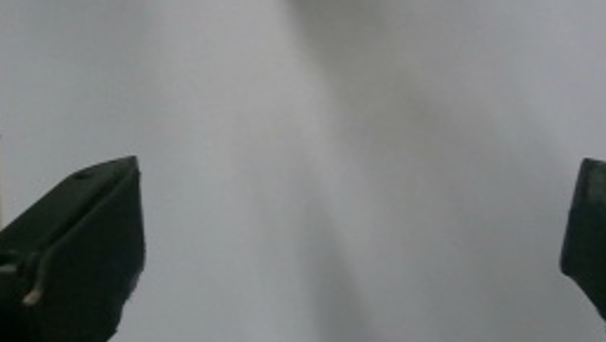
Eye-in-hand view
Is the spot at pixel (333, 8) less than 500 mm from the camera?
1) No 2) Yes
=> 2
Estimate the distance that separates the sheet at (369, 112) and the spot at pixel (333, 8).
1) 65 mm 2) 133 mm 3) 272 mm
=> 1
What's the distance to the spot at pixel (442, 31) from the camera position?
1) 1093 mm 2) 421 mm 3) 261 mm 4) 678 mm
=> 3
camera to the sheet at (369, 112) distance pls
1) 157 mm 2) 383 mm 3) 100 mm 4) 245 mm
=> 4
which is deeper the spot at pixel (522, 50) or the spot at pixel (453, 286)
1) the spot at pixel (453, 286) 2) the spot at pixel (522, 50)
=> 2
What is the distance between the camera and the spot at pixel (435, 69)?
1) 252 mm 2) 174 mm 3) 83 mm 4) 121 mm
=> 1
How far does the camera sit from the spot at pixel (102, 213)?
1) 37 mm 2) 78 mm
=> 2
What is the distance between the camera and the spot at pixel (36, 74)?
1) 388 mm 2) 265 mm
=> 2
